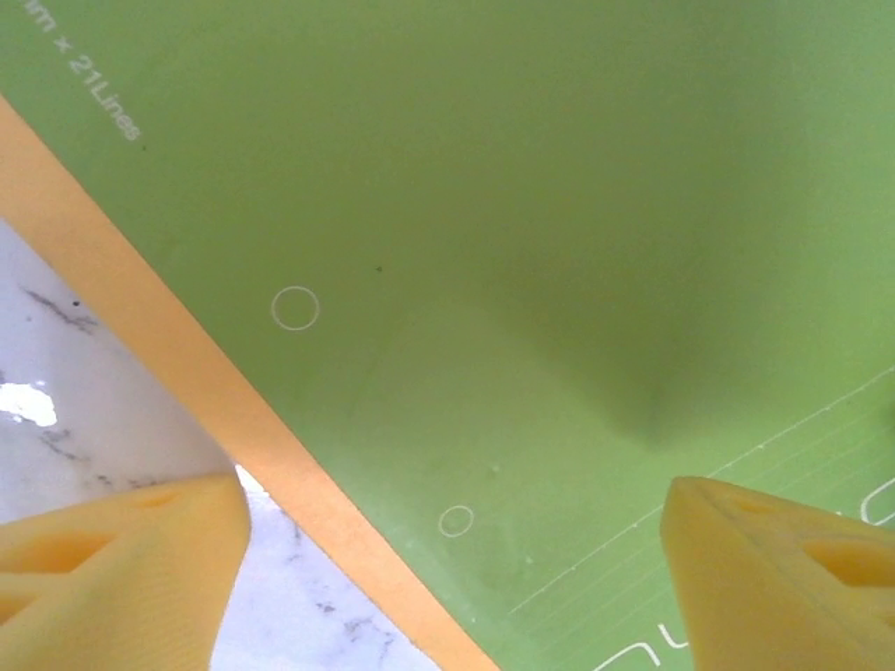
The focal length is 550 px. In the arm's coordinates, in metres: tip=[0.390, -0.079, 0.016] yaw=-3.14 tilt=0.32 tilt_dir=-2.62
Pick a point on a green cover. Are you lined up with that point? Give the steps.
Green cover: at (533, 252)
Spot straight below the gripper: (448, 498)
Offset right in the picture ≈ 0.013 m
Offset up in the picture ≈ 0.044 m
Picture right, in the arm's axes = (cos(yaw), sin(yaw)) = (cos(-3.14), sin(-3.14)) = (-1.000, -0.002)
Picture up, in the arm's axes = (-sin(yaw), cos(yaw)) = (0.002, -1.000)
Move = offset right · picture right + offset up · picture up = 0.013 · (-1.000, -0.002) + 0.044 · (0.002, -1.000) = (-0.013, -0.044) m
Goal = tip + move = (0.390, -0.079) + (-0.013, -0.044) = (0.377, -0.123) m
Distance to move = √((-0.013)² + (-0.044)²) = 0.046 m
Lined up (within 0.02 m)? 0.046 ≥ 0.02, so no
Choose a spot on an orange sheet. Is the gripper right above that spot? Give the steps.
Orange sheet: at (169, 350)
Spot straight below the gripper: (448, 498)
Offset right in the picture ≈ -0.040 m
Offset up in the picture ≈ 0.032 m
Picture right, in the arm's axes = (cos(yaw), sin(yaw)) = (cos(-3.14), sin(-3.14)) = (-1.000, -0.002)
Picture up, in the arm's axes = (-sin(yaw), cos(yaw)) = (0.002, -1.000)
Move = offset right · picture right + offset up · picture up = -0.040 · (-1.000, -0.002) + 0.032 · (0.002, -1.000) = (0.040, -0.032) m
Goal = tip + move = (0.390, -0.079) + (0.040, -0.032) = (0.430, -0.111) m
Distance to move = √(0.040² + (-0.032)²) = 0.051 m
Lined up (within 0.02 m)? 0.051 ≥ 0.02, so no
